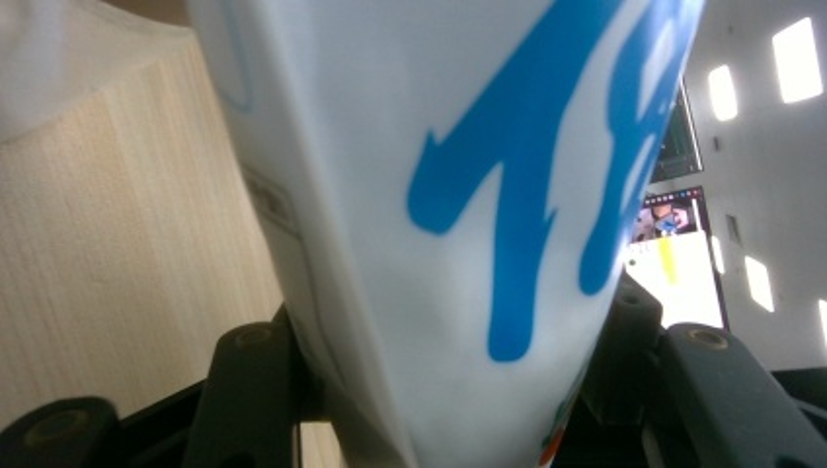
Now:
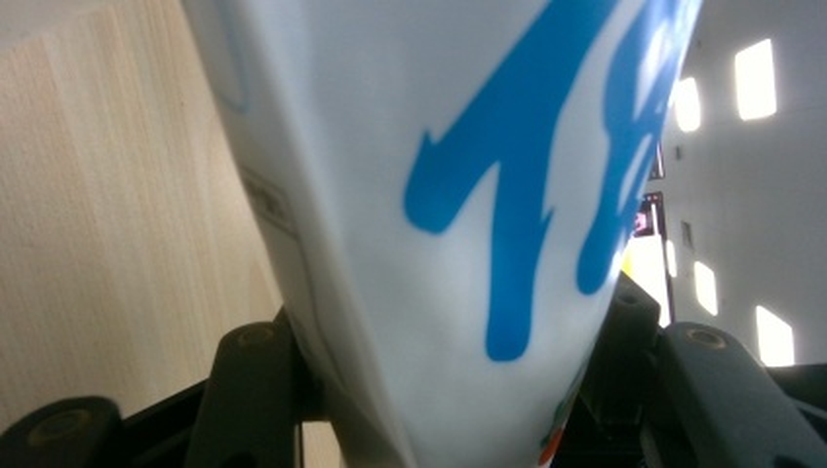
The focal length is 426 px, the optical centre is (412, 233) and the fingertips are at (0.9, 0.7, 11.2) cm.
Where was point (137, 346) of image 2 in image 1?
[198, 370]
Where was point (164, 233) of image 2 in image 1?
[214, 261]
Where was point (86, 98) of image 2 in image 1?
[141, 140]
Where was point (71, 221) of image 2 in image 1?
[133, 256]
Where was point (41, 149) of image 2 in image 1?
[105, 190]
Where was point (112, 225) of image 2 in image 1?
[168, 257]
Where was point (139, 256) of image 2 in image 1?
[193, 284]
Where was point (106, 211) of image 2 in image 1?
[162, 244]
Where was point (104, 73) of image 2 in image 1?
[155, 116]
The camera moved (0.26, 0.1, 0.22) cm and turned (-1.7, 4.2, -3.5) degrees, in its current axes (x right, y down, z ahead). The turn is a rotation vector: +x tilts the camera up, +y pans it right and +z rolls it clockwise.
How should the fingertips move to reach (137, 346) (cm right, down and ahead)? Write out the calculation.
In image 1: (198, 370)
Lens distortion: small, but the shift is too small to rely on once the turn is undone
Estimated depth ≈ 13.6 cm
Right of the camera = (x − centre x) × depth / focal length = (137 − 412) × 13.6 / 426 = -8.8 cm
Down from the camera = (y − centre y) × depth / focal length = (346 − 233) × 13.6 / 426 = 3.6 cm
Offset = (right, down, depth) − fingertips = (-8.8, 3.6, 13.6) − (0.9, 0.7, 11.2) = (-9.7, 2.9, 2.4) cm
Would the fingertips close on that exact spot? no
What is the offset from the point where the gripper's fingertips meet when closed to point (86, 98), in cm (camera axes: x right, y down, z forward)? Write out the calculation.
In image 1: (141, 140)
Lens distortion: small
With the camera's turn undone = (141, 140) rotated by (1.7, -4.2, 3.5) degrees = (100, 103)
Shift in x = 100 − 86 = 14 px
Pixels from centre = 100 − 412 = -312 px
Depth = (focal length × move right − pixels from centre × move ahead) / shift = (426 × 0.26 − (-312) × 0.22) / 14 = (110.76 − (-68.64)) / 14 = 179.4 / 14 = 12.8 cm
Right of the camera ≈ -9.9 cm
Down from the camera ≈ -4.2 cm
Offset = (right, down, depth) − fingertips = (-9.9, -4.2, 12.8) − (0.9, 0.7, 11.2) = (-10.8, -4.9, 1.6) cm
Would the fingertips close on that exact spot? no
